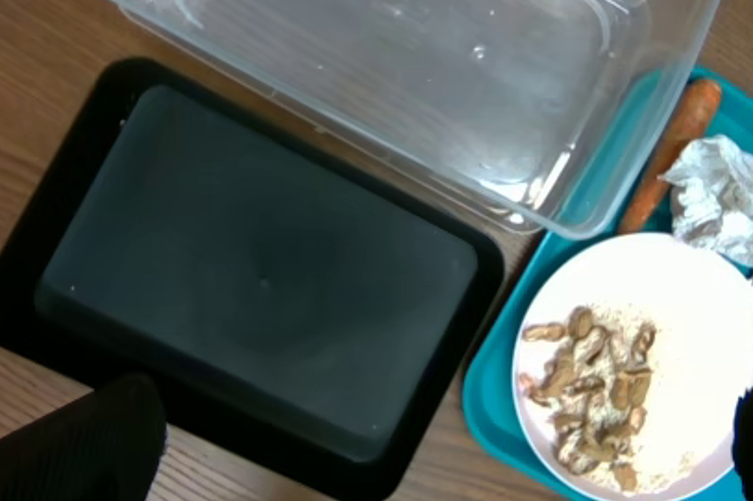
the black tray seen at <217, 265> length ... 28cm
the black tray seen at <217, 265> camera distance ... 39cm
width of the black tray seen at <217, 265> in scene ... 19cm
